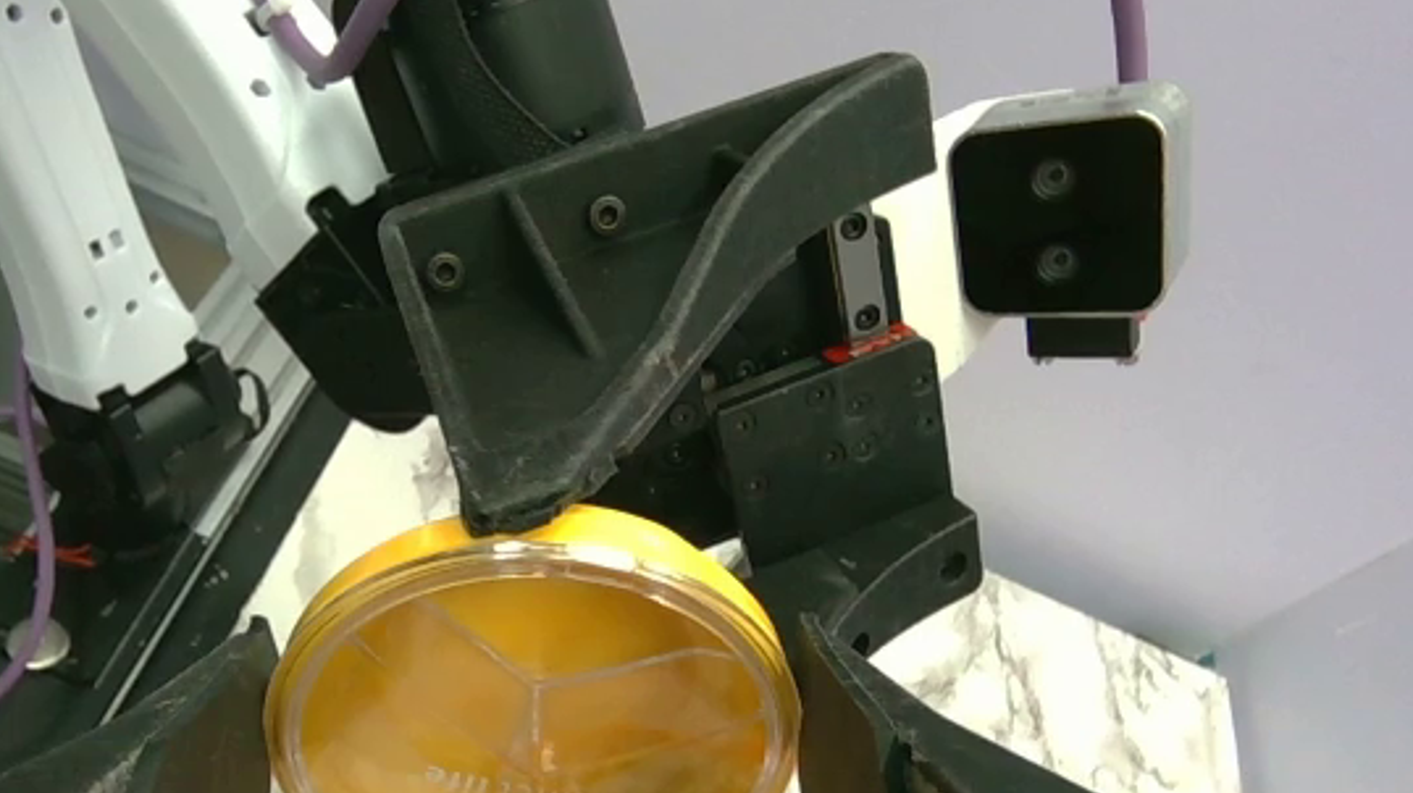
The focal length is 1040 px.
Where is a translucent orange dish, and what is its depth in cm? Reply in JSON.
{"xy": [542, 718], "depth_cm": 14.2}
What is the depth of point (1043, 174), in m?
0.208
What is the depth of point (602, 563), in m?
0.124
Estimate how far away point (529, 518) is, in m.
0.124
